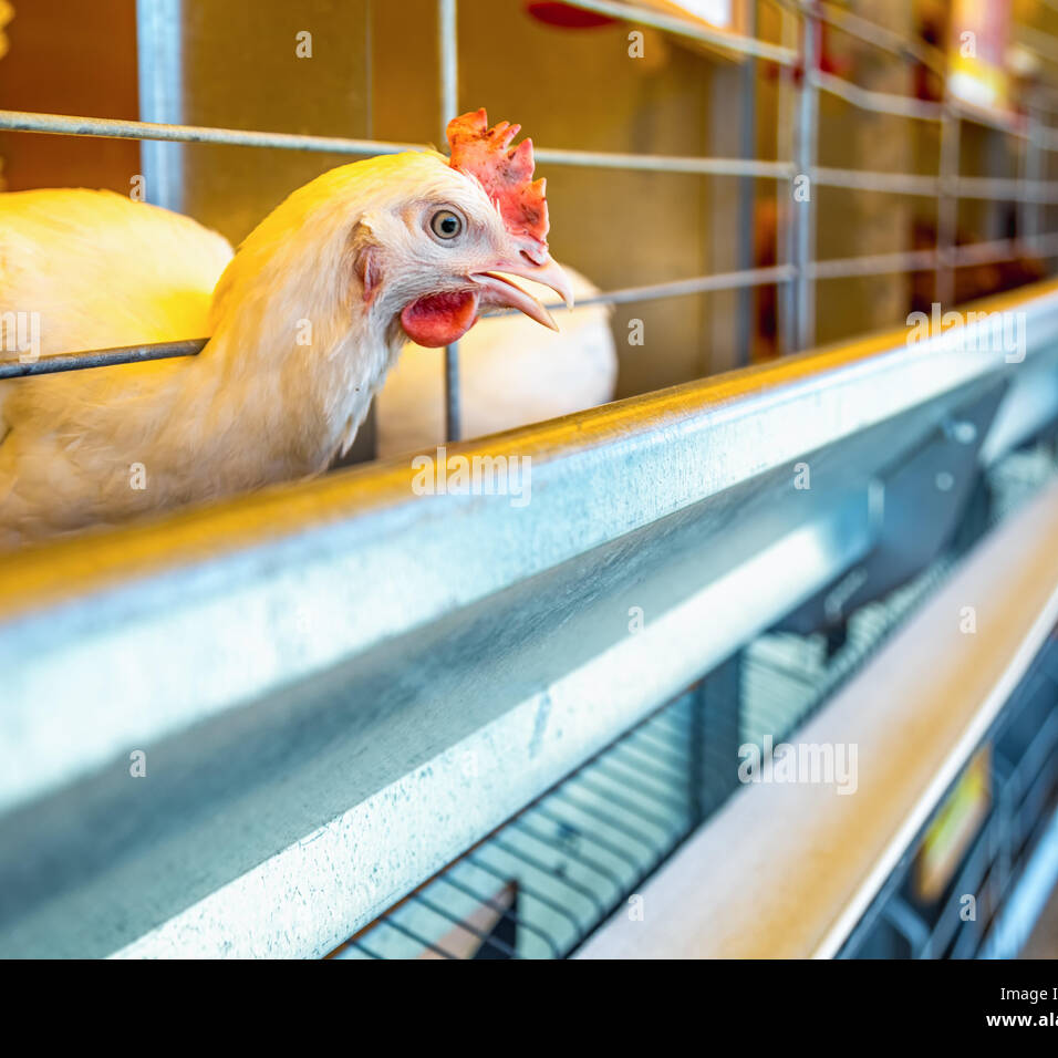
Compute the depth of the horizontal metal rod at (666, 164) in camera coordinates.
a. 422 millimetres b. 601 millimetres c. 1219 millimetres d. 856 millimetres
b
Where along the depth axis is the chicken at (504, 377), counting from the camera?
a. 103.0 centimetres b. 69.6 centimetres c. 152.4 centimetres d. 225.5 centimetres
b
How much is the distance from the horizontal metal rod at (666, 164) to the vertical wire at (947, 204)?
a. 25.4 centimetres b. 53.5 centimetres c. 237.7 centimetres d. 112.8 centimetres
b
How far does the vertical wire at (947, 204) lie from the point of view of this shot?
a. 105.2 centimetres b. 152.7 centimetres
a
